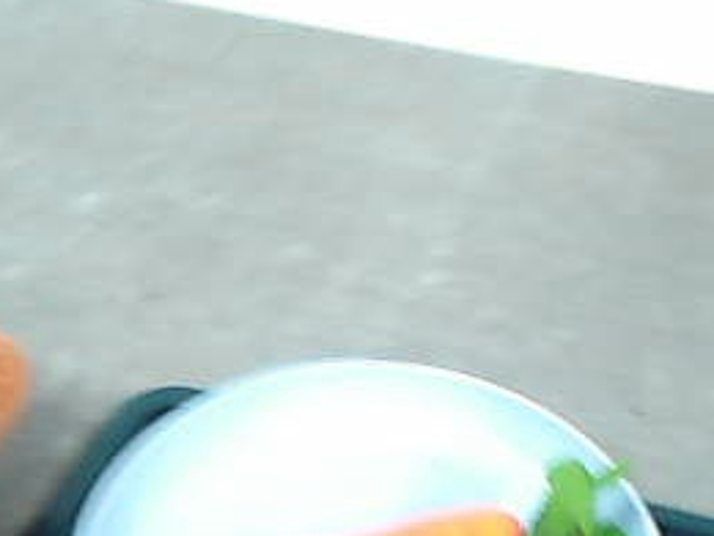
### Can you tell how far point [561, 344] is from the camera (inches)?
21.6 in

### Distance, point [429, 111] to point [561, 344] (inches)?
8.1 in

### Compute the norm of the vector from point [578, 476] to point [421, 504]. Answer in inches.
3.0 in

